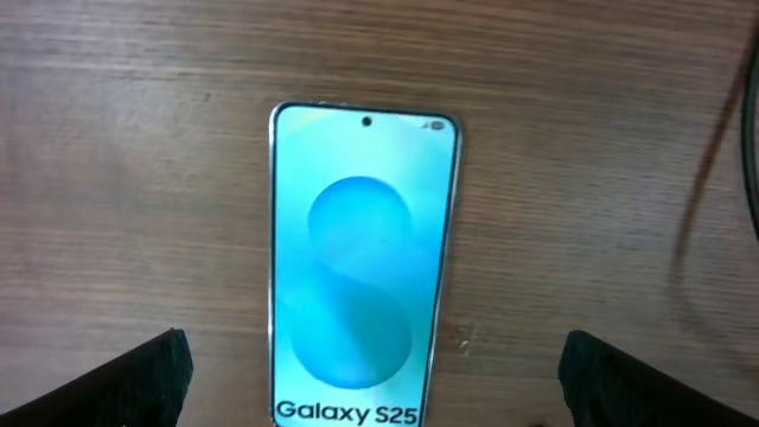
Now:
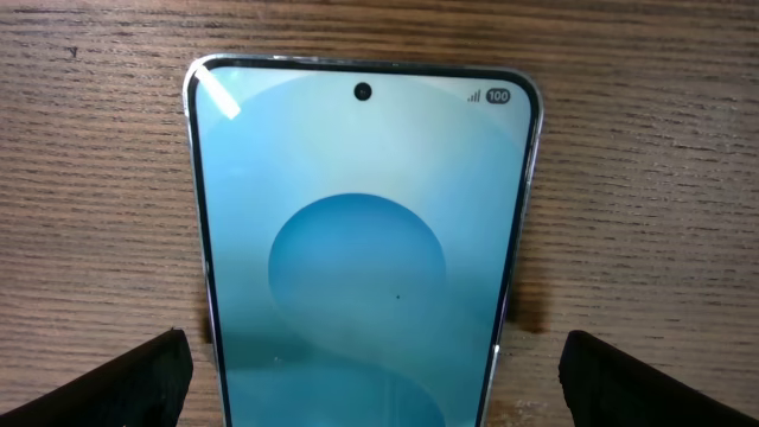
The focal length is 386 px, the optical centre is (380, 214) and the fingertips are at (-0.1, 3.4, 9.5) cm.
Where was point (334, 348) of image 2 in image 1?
[341, 271]
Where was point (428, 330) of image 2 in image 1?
[401, 263]
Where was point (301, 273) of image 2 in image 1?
[327, 223]
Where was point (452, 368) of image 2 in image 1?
[413, 288]
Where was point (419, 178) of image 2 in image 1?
[396, 169]
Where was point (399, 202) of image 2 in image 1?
[384, 182]
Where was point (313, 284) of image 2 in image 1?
[334, 230]
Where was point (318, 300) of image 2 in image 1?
[336, 240]
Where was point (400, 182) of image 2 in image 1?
[385, 171]
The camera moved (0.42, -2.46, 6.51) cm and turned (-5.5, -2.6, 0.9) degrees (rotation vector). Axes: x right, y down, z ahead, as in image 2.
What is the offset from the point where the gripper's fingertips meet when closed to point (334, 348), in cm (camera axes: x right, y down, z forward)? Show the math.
In image 1: (341, 271)
Lens distortion: small
Without the rotation = (341, 271) rotated by (5.5, 2.6, -0.9) degrees = (360, 234)
Shift in y = 234 - 348 = -114 px
Pixels from centre = 234 - 214 = 20 px
Depth = (focal length × move down - pixels from centre × move ahead) / shift = (386 × (-2.46) - 20 × 6.51) / (-114) = (-949.56 - 130.2) / (-114) = -1079.76 / (-114) = 9.5 cm
Right of the camera = (x - centre x) × depth / focal length = (334 - 380) × 9.5 / 386 = -1.1 cm
Down from the camera = (y - centre y) × depth / focal length = (348 - 214) × 9.5 / 386 = 3.3 cm
Offset = (right, down, depth) - fingertips = (-1.1, 3.3, 9.5) - (-0.1, 3.4, 9.5) = (-1.0, -0.1, 0.0) cm
Between the fingers? yes
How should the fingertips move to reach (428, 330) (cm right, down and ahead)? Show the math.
In image 1: (401, 263)
Lens distortion: small
Without the rotation = (401, 263) rotated by (5.5, 2.6, -0.9) degrees = (419, 225)
Shift in y = 225 - 330 = -105 px
Pixels from centre = 225 - 214 = 11 px
Depth = (focal length × move down - pixels from centre × move ahead) / shift = (386 × (-2.46) - 11 × 6.51) / (-105) = (-949.56 - 71.61) / (-105) = -1021.17 / (-105) = 9.7 cm
Right of the camera = (x - centre x) × depth / focal length = (428 - 380) × 9.7 / 386 = 1.2 cm
Down from the camera = (y - centre y) × depth / focal length = (330 - 214) × 9.7 / 386 = 2.9 cm
Offset = (right, down, depth) - fingertips = (1.2, 2.9, 9.7) - (-0.1, 3.4, 9.5) = (1.3, -0.5, 0.2) cm
Between the fingers? yes
